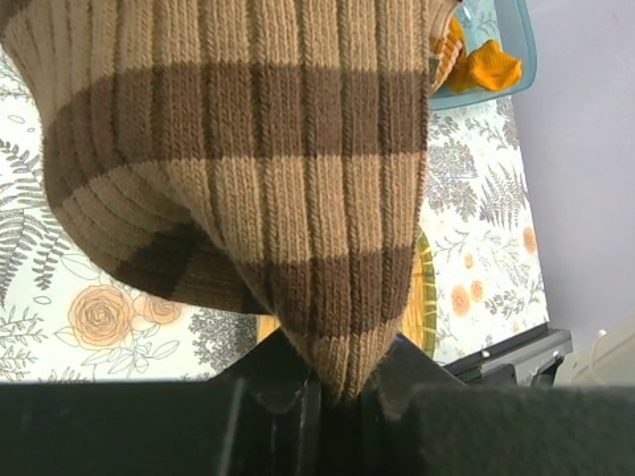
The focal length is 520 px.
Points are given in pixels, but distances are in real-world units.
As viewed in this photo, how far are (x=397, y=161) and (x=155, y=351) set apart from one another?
0.31 meters

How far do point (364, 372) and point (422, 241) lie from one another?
44.4 cm

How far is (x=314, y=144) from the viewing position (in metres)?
0.07

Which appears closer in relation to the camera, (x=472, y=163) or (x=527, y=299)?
(x=472, y=163)

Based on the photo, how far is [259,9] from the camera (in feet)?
0.23

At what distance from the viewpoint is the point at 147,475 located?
1.35 inches

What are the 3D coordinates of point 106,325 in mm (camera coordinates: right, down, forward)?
(-132, 55, 334)

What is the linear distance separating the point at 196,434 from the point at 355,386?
5.0cm

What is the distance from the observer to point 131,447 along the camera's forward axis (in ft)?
0.11

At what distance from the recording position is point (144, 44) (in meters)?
0.07

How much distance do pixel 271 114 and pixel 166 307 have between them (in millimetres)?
313

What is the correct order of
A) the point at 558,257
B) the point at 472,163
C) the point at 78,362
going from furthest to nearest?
the point at 558,257
the point at 472,163
the point at 78,362

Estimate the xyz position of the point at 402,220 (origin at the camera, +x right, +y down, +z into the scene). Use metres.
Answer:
(0.013, -0.003, 0.081)

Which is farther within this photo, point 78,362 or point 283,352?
point 78,362

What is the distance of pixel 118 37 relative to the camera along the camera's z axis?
0.08 meters

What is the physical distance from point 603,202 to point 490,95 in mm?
301

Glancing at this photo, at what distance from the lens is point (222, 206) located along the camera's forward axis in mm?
75

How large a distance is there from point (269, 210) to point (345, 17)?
0.096 ft

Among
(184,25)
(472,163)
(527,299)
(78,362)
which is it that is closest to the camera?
(184,25)

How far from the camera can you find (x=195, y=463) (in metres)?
0.04

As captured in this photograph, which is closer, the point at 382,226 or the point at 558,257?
the point at 382,226

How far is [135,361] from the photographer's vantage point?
34.4 cm

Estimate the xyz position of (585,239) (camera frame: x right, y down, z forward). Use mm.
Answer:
(397, 3, 744)
